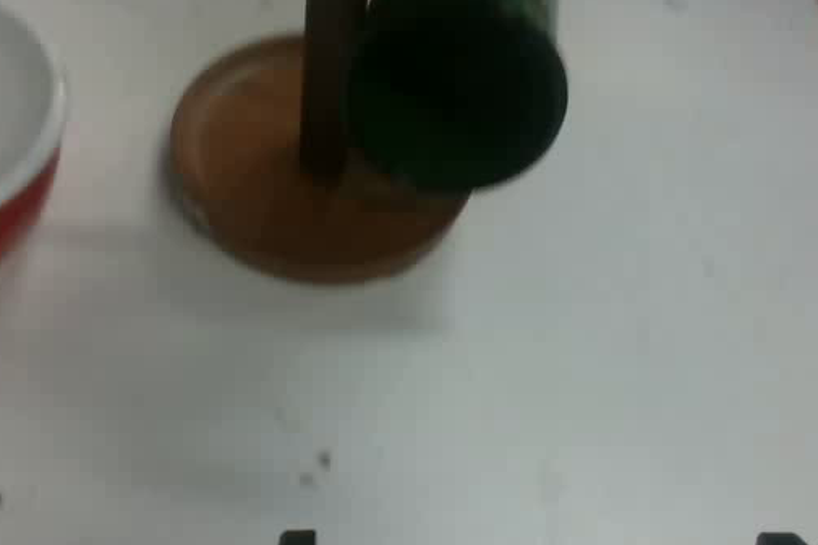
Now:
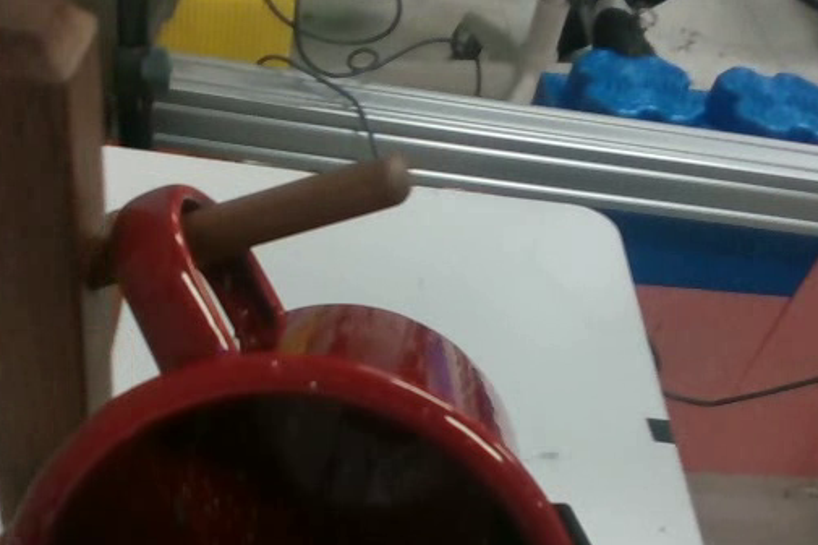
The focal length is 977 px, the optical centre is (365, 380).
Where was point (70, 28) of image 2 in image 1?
out of view
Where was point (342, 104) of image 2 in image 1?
out of view
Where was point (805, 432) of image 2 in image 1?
out of view
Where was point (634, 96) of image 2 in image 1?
out of view
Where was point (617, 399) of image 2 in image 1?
out of view
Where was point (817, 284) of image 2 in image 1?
out of view
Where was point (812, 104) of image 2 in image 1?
out of view
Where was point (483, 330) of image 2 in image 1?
out of view
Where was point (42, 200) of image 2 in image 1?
out of view
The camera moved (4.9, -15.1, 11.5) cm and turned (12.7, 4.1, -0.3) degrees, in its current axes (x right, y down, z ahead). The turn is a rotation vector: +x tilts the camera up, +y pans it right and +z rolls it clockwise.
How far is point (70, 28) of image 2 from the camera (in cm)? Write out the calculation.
In image 1: out of view, so can't triangulate
Depth by eye ≈ 19.1 cm
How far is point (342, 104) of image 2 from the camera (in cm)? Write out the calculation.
In image 1: out of view, so can't triangulate
Depth by eye ≈ 84.9 cm
